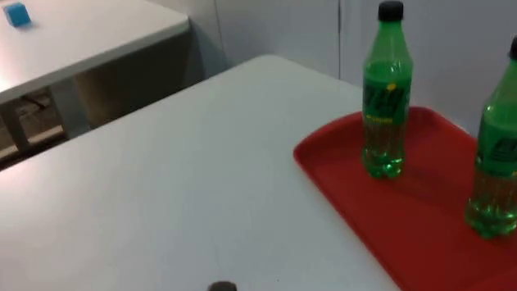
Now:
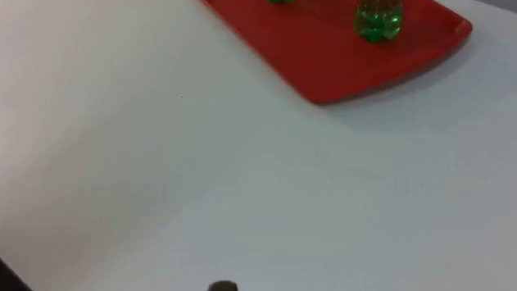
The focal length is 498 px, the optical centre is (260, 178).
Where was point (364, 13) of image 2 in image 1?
[475, 205]
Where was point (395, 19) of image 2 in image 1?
[510, 215]
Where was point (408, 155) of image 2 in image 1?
out of view
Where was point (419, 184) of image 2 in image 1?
out of view
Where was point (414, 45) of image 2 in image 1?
out of view
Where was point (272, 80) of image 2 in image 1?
[373, 270]
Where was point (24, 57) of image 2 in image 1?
[131, 217]
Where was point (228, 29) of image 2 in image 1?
[328, 204]
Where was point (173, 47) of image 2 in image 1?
[272, 219]
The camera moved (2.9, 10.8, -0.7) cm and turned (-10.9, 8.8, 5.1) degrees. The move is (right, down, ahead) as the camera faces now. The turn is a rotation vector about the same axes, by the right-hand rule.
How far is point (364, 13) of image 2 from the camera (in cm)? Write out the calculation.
Same point in image 1: (475, 205)
Lens distortion: small
With the camera's turn undone = (475, 205) rotated by (10.9, -8.8, -5.1) degrees = (388, 96)
Shift in y = 96 - 13 = 83 px
Pixels from centre = 96 - 178 = -82 px
Depth = (focal length · move down - pixels from centre · move ahead) / shift = (498 · 10.8 - (-82) · (-0.7)) / 83 = (5378.4 - 57.4) / 83 = 5321 / 83 = 64.1 cm
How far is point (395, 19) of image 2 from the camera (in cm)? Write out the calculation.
Same point in image 1: (510, 215)
Lens distortion: small
With the camera's turn undone = (510, 215) rotated by (10.9, -8.8, -5.1) degrees = (420, 103)
Shift in y = 103 - 19 = 84 px
Pixels from centre = 103 - 178 = -75 px
Depth = (focal length · move down - pixels from centre · move ahead) / shift = (498 · 10.8 - (-75) · (-0.7)) / 84 = (5378.4 - 52.5) / 84 = 5325.9 / 84 = 63.4 cm
